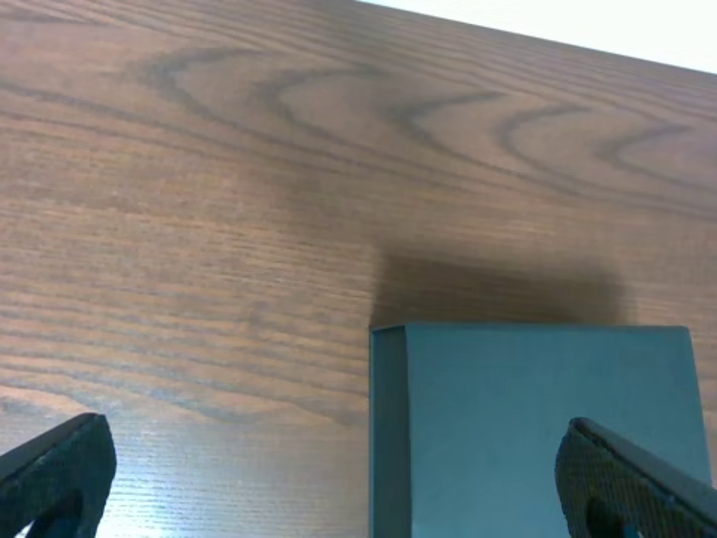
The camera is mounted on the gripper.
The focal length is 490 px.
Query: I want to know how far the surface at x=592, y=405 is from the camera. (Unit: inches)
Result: Looks like 12.1in.
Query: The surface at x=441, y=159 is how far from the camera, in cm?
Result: 41.3cm from the camera.
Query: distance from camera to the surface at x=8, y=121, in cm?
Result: It's about 33.1cm away.
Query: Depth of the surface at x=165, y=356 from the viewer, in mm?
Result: Its depth is about 330mm.
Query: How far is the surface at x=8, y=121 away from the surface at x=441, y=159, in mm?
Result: roughly 330mm
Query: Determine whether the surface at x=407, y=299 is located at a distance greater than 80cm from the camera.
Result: No
